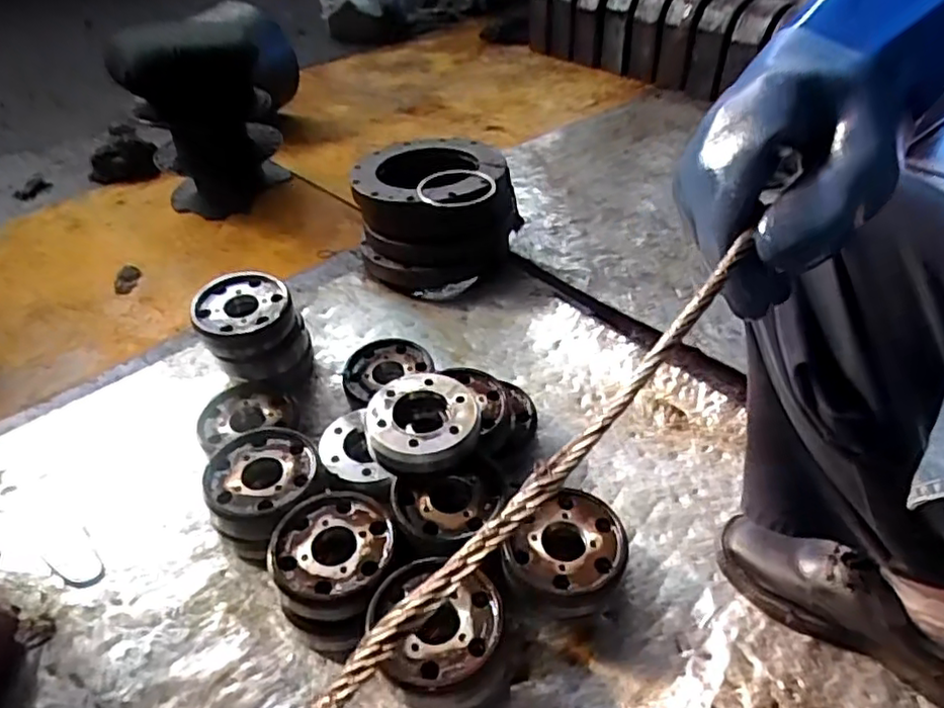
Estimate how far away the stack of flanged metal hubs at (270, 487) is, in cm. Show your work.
Endpoints: (305, 435), (222, 539)
True span ~ 14.6 cm
Apparent span = sqrt((305 - 222)**2 + (539 - 435)**2) = 133 px
Focal length ~ 650 px
Depth = focal length * true span / apparent span = 650 * 14.6 / 133 = 71.4 cm
